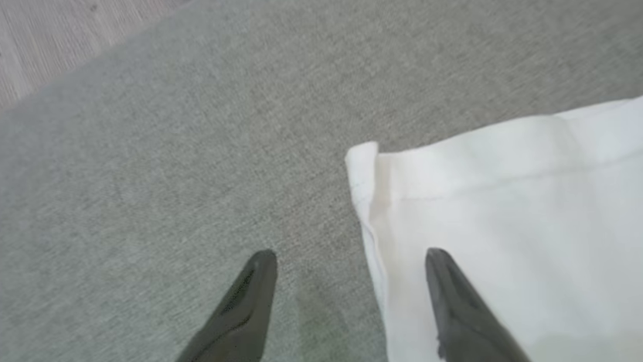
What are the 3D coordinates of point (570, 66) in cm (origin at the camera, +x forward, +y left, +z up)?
(13.2, -8.8, 4.1)

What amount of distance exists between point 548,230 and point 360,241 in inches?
2.30

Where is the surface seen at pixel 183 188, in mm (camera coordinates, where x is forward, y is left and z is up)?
(138, 49, -3)

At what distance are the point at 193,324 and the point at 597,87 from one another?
0.160 meters

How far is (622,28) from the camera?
0.134 m

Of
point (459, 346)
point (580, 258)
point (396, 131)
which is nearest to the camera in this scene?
point (459, 346)

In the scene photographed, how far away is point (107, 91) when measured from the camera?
163 millimetres

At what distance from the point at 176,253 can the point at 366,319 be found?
0.069 metres

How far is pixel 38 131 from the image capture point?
161 millimetres

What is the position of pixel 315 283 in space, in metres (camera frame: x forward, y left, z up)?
(0.122, 0.002, -0.034)

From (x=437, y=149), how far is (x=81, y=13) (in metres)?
0.663

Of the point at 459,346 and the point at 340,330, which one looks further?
the point at 340,330

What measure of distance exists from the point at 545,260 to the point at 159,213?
0.128m

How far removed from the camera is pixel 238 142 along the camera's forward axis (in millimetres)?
141

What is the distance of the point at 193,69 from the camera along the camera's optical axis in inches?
6.15

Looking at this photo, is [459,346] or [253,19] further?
[253,19]

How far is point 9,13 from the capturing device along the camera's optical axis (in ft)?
2.026

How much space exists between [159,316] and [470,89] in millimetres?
132

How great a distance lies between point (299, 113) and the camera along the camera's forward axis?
5.55 inches

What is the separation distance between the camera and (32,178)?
152 millimetres

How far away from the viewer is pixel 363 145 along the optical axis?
0.420 feet

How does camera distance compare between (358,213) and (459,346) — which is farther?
(358,213)

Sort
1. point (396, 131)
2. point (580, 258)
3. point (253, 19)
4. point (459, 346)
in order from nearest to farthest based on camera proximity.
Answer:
1. point (459, 346)
2. point (580, 258)
3. point (396, 131)
4. point (253, 19)
